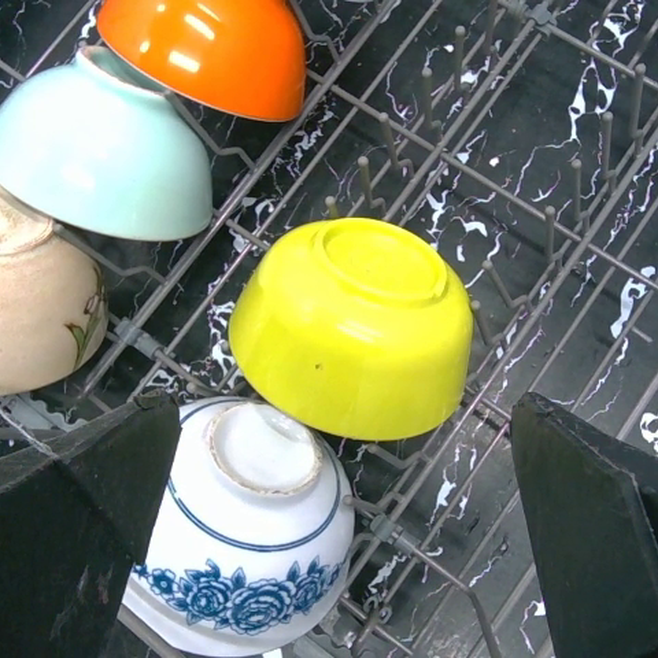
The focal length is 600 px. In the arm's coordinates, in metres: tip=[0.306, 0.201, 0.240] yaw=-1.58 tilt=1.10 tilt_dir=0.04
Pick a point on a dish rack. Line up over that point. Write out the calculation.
Dish rack: at (550, 239)
Spot straight below the gripper: (369, 428)
Error right in the image ≈ 0.107 m
Error up in the image ≈ 0.127 m
Image right, in the arm's axes = (cos(yaw), sin(yaw)) = (cos(-1.58), sin(-1.58)) = (-0.009, -1.000)
Image up, in the arm's axes = (-sin(yaw), cos(yaw)) = (1.000, -0.009)
Move = error right * image right + error up * image up = 0.107 * (-0.009, -1.000) + 0.127 * (1.000, -0.009) = (0.126, -0.108) m
New position = tip + move = (0.306, 0.201) + (0.126, -0.108) = (0.432, 0.093) m
Distance to move = sqrt(0.126^2 + (-0.108)^2) = 0.166 m
Lined up to begin with (within 0.02 m)? 0.166 >= 0.02, so no
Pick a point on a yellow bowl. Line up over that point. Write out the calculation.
Yellow bowl: at (351, 314)
Spot straight below the gripper: (369, 428)
Error right in the image ≈ -0.005 m
Error up in the image ≈ 0.042 m
Image right, in the arm's axes = (cos(yaw), sin(yaw)) = (cos(-1.58), sin(-1.58)) = (-0.009, -1.000)
Image up, in the arm's axes = (-sin(yaw), cos(yaw)) = (1.000, -0.009)
Move = error right * image right + error up * image up = -0.005 * (-0.009, -1.000) + 0.042 * (1.000, -0.009) = (0.042, 0.005) m
New position = tip + move = (0.306, 0.201) + (0.042, 0.005) = (0.348, 0.206) m
Distance to move = sqrt(0.042^2 + 0.005^2) = 0.042 m
Lined up to begin with (within 0.02 m)? 0.042 >= 0.02, so no
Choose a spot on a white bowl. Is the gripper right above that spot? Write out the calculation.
White bowl: at (239, 581)
Spot straight below the gripper: (369, 428)
Error right in the image ≈ -0.046 m
Error up in the image ≈ -0.055 m
Image right, in the arm's axes = (cos(yaw), sin(yaw)) = (cos(-1.58), sin(-1.58)) = (-0.009, -1.000)
Image up, in the arm's axes = (-sin(yaw), cos(yaw)) = (1.000, -0.009)
Move = error right * image right + error up * image up = -0.046 * (-0.009, -1.000) + (-0.055) * (1.000, -0.009) = (-0.055, 0.046) m
New position = tip + move = (0.306, 0.201) + (-0.055, 0.046) = (0.251, 0.247) m
Distance to move = sqrt((-0.055)^2 + 0.046^2) = 0.072 m
Lined up (within 0.02 m)? 0.072 >= 0.02, so no
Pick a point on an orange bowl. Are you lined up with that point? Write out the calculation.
Orange bowl: at (218, 48)
Spot straight below the gripper: (369, 428)
Error right in the image ≈ -0.075 m
Error up in the image ≈ 0.188 m
Image right, in the arm's axes = (cos(yaw), sin(yaw)) = (cos(-1.58), sin(-1.58)) = (-0.009, -1.000)
Image up, in the arm's axes = (-sin(yaw), cos(yaw)) = (1.000, -0.009)
Move = error right * image right + error up * image up = -0.075 * (-0.009, -1.000) + 0.188 * (1.000, -0.009) = (0.189, 0.073) m
New position = tip + move = (0.306, 0.201) + (0.189, 0.073) = (0.495, 0.274) m
Distance to move = sqrt(0.189^2 + 0.073^2) = 0.203 m
Lined up (within 0.02 m)? 0.203 >= 0.02, so no
